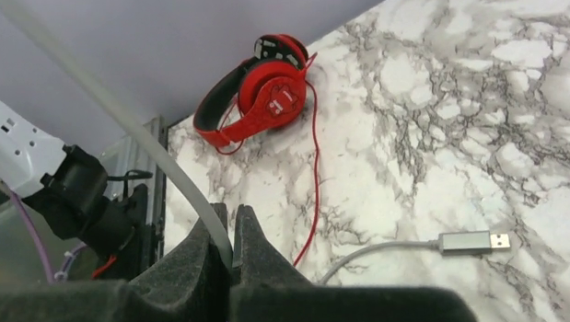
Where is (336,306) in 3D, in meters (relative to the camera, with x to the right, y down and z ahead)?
(0.004, 0.012, 0.033)

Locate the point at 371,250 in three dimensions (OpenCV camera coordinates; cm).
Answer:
(7.4, 7.8, 35.6)

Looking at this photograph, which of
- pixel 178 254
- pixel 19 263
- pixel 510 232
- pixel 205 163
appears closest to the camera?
pixel 178 254

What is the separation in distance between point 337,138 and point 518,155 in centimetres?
18.4

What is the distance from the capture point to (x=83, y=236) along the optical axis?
1.548 feet

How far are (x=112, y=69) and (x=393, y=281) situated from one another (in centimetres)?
58.0

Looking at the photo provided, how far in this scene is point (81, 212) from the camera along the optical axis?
0.44 m

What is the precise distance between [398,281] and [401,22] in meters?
0.39

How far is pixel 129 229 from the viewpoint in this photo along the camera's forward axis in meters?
0.51

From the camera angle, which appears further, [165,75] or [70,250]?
[165,75]

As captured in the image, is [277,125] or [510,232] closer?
[510,232]

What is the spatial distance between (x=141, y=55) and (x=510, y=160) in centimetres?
57.1

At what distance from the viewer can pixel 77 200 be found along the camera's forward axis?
0.43 metres

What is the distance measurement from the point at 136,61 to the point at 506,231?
0.60 m

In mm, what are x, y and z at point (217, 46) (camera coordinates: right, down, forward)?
(-118, -200, 689)

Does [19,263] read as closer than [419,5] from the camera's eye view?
No

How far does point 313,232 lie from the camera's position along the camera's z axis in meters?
0.40

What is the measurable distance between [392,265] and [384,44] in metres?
0.34

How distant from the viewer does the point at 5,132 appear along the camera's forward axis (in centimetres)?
38.5

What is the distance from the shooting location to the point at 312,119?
0.52 meters

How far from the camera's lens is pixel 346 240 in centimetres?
37.4

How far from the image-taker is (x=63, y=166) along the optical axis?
1.416 ft

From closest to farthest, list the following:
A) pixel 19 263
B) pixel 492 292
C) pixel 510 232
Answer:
1. pixel 492 292
2. pixel 510 232
3. pixel 19 263
